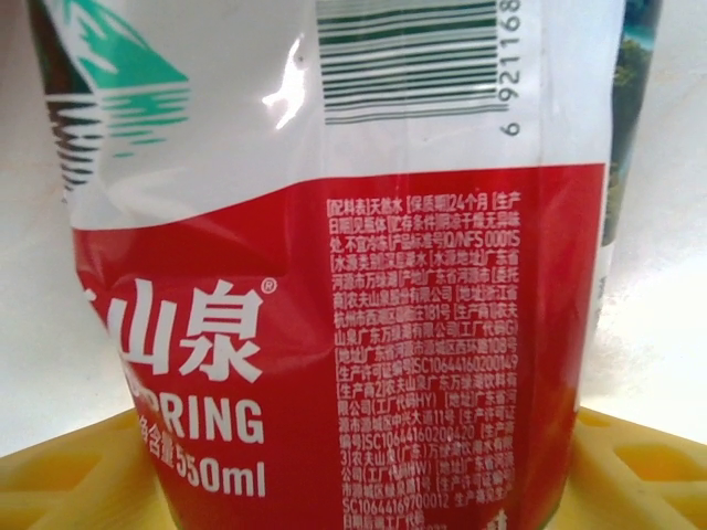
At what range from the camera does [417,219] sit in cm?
5.6

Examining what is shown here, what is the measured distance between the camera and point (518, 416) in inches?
2.38

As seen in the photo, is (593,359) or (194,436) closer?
(194,436)

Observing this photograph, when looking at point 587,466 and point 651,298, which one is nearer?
point 587,466

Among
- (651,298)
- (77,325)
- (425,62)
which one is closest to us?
(425,62)

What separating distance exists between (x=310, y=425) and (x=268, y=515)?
0.57 inches

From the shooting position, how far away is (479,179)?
5.5cm

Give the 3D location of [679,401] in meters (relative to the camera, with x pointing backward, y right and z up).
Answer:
(-0.098, 0.074, -0.031)

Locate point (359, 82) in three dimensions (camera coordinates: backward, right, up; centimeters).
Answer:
(-5.3, 0.1, 2.2)

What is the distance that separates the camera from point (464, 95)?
0.05m

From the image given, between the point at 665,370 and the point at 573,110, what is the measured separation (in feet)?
0.24

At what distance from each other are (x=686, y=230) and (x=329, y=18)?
81 millimetres

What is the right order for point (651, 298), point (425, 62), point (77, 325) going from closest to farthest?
point (425, 62) < point (651, 298) < point (77, 325)

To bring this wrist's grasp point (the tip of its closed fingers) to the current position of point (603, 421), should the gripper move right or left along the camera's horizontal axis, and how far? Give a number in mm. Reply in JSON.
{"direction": "right", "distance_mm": 44}

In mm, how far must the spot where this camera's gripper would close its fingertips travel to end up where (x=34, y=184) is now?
95

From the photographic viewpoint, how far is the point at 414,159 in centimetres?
5.4

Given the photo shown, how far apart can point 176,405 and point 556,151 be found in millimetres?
61

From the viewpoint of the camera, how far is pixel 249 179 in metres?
0.06

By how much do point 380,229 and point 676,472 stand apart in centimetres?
6.1

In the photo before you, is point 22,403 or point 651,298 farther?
point 22,403

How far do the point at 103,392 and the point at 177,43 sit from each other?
0.10 metres

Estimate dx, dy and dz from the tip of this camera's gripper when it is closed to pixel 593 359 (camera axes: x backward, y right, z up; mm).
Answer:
(-4, 53, 13)

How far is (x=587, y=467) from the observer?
0.218 ft

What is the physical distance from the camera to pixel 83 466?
0.234 feet

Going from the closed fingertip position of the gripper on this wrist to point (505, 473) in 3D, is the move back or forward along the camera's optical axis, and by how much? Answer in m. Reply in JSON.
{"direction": "back", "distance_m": 0.032}

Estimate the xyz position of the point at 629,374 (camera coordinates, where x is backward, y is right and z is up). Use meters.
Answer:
(-0.098, 0.063, -0.025)

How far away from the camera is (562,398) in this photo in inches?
2.46
